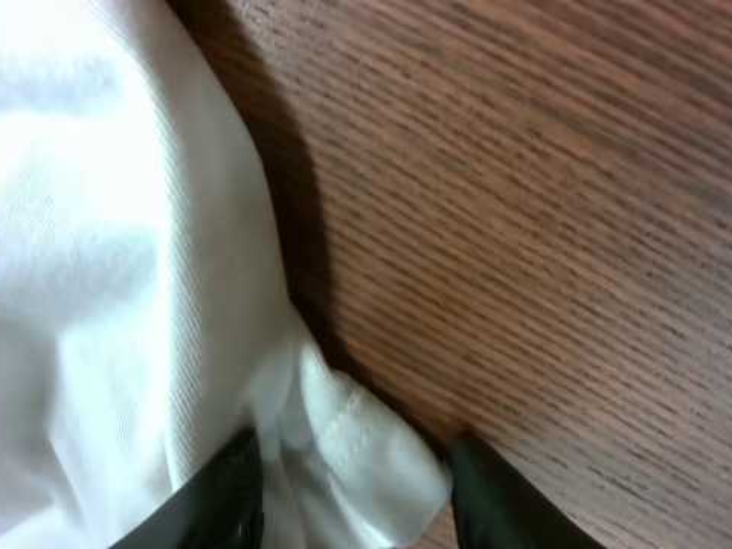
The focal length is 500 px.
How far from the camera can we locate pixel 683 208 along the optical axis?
0.075 m

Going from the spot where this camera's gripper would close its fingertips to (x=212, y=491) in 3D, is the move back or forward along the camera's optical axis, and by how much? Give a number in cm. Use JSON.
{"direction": "back", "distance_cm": 2.7}

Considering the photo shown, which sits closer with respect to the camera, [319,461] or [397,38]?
[397,38]

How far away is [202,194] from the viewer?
0.254 feet

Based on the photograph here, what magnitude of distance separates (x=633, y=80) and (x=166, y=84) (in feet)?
0.229

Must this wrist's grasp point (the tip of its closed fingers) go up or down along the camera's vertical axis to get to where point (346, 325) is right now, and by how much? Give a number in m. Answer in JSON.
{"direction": "up", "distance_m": 0.025}

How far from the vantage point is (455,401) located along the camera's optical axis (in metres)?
0.094

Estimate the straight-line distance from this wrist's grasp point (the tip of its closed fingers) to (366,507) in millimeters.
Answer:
11

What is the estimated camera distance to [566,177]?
0.077 meters

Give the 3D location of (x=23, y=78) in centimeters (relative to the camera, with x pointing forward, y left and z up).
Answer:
(8.3, 5.8, 3.3)

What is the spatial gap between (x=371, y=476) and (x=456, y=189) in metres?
0.056

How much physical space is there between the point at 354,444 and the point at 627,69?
7.7 centimetres

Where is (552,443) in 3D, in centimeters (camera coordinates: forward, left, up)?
(9.2, -3.5, -3.2)

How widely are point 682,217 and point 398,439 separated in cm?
6.1

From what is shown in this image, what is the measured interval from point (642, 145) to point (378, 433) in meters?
0.066

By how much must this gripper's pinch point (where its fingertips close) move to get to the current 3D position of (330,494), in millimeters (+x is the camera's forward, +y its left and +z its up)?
(4, 7, -10)

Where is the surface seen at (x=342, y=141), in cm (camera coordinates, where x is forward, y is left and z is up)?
(8.3, 0.4, 2.2)

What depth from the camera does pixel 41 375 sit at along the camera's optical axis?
0.343 feet

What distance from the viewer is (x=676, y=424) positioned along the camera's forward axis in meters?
0.086

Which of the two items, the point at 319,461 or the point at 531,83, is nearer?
the point at 531,83

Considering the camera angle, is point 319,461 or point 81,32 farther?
point 319,461

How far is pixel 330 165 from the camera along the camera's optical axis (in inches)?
3.33

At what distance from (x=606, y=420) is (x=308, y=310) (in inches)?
2.27

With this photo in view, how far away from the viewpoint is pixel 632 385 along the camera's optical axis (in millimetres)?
86

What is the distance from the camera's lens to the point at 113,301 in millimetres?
94
